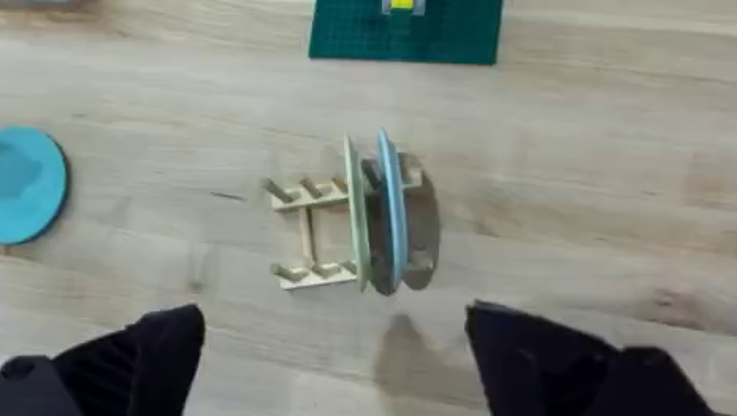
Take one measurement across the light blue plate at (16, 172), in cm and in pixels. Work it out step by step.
True span ≈ 11.5 cm
Edge pixels: (15, 127), (15, 243)
Apparent span = 243 - 127 = 116 px
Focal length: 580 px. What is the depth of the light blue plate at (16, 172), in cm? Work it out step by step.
Distance from the camera = focal length · true span / apparent span = 580 · 11.5 / 116 = 57.5 cm
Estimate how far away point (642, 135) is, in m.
0.45
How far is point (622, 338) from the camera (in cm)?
43.5
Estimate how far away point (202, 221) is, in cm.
51.7
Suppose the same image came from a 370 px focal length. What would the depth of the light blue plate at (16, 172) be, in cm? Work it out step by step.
Distance from the camera = focal length · true span / apparent span = 370 · 11.5 / 116 = 36.7 cm
